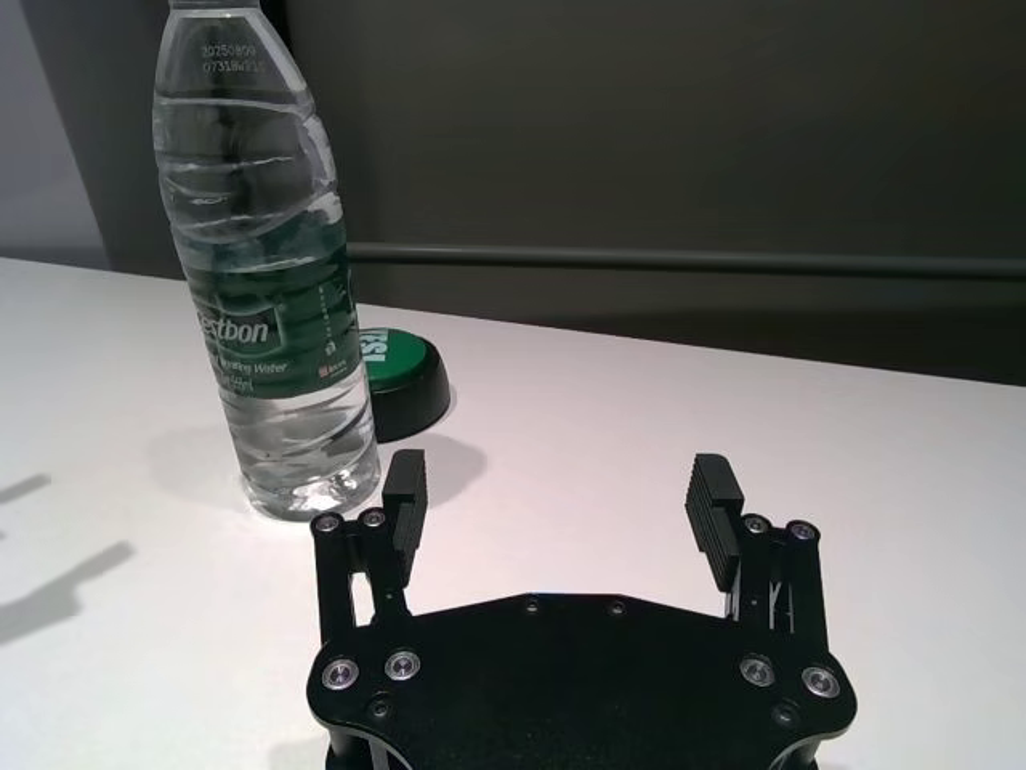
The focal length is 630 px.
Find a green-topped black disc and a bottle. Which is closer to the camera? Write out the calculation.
Green-topped black disc: pixel (407, 377), depth ≈ 33.9 cm
Bottle: pixel (241, 143), depth ≈ 20.2 cm
Depths: 20.2 < 33.9
Closer to the camera: bottle
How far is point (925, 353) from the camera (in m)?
0.891
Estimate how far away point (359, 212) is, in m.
0.885
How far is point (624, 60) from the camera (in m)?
0.746
